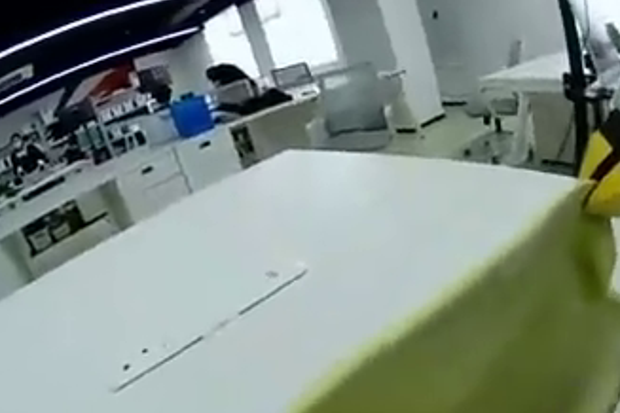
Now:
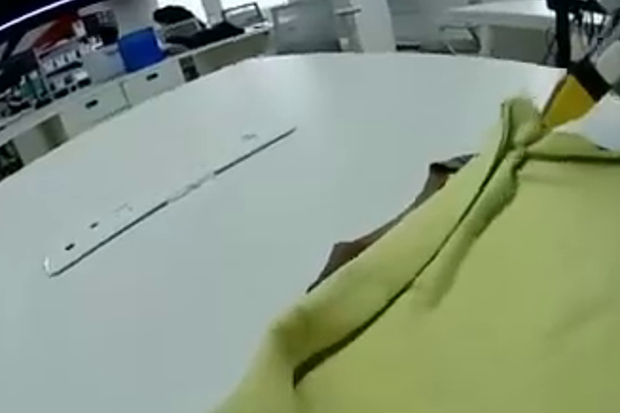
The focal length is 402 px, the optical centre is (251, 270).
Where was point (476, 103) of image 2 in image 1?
[467, 242]
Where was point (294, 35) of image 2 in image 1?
[341, 102]
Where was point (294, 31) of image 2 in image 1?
[341, 98]
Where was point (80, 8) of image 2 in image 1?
[135, 58]
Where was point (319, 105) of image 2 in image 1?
[334, 237]
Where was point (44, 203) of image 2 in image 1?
[103, 309]
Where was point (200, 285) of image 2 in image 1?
out of view
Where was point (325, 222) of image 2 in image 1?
[305, 381]
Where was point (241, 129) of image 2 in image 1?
[267, 261]
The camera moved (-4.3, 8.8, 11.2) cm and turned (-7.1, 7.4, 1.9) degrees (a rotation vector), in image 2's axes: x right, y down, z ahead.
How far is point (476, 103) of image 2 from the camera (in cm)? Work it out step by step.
In image 1: (467, 242)
Lens distortion: too large to triangulate
Depth by eye ≈ 37.9 cm
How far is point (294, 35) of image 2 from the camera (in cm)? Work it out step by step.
In image 1: (341, 102)
Lens distortion: too large to triangulate
Depth by eye ≈ 249.8 cm
